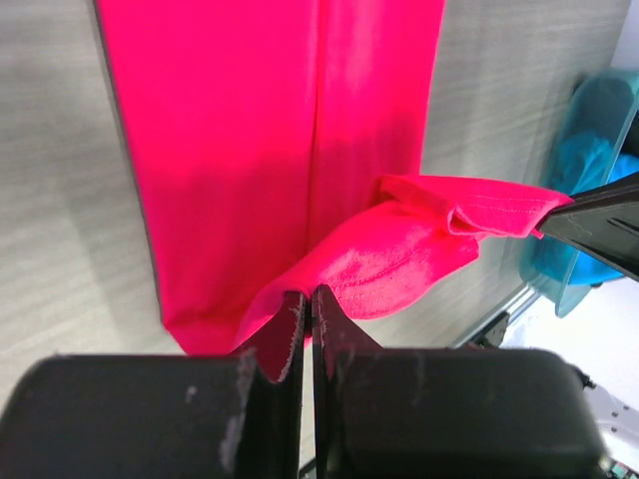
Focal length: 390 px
### I want the depth gap: how far behind the spot at pixel (496, 371) is the spot at pixel (78, 292)?
1: 23.3cm
2: 14.8cm
2: 14.8cm

### Please report the distance between the lens and the spot at pixel (334, 347).
1: 8.5cm
2: 11.9cm
1: 8.5cm

### Please identify which of the spot at pixel (456, 201) and the spot at pixel (589, 35) is nearest the camera.
1: the spot at pixel (589, 35)
2: the spot at pixel (456, 201)
2: the spot at pixel (456, 201)

### depth of the spot at pixel (147, 178)
1: 46.8cm
2: 29.1cm
3: 75.3cm
4: 18.1cm
4: 18.1cm

### What is the true 3D distance from the spot at pixel (147, 178) to the spot at pixel (78, 292)?
1: 8.9cm
2: 12.7cm
3: 6.3cm
3: 6.3cm

